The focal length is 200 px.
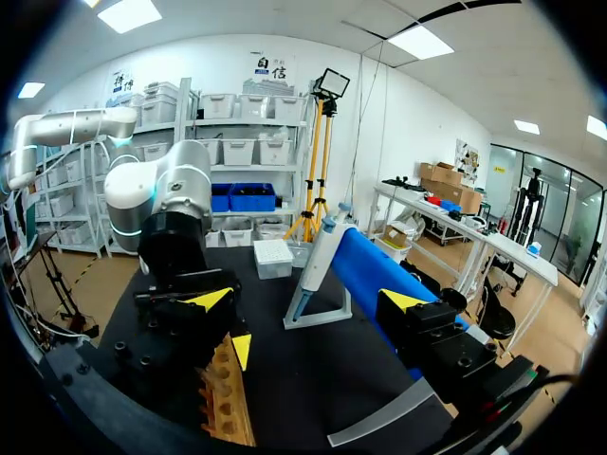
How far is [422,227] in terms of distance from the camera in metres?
2.706

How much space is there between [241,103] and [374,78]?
6.279 feet

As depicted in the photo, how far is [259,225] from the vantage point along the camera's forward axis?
82.67 inches

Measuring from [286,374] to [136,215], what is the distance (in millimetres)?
385

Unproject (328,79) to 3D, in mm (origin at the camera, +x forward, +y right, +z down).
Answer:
(1299, 168, -1137)

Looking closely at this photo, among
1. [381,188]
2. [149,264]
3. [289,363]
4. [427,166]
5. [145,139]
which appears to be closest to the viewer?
[149,264]

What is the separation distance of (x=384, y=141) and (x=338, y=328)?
2.756 meters

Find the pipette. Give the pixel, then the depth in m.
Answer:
(318, 266), 0.292 m

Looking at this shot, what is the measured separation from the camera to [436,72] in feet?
5.921

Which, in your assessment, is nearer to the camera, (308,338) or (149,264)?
(149,264)

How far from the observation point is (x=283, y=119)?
1.615 m

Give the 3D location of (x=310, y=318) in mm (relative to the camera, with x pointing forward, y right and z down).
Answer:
(424, 7, 222)

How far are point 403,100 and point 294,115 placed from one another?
1987 millimetres

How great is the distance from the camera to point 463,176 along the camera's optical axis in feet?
10.786

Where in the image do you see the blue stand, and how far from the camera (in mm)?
(341, 315), 437 mm

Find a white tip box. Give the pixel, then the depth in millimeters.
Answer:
(273, 259), 561 millimeters

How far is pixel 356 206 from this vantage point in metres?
2.788

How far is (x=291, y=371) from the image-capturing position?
299 millimetres

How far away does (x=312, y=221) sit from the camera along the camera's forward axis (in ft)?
6.155

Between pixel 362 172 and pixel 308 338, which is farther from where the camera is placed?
pixel 362 172
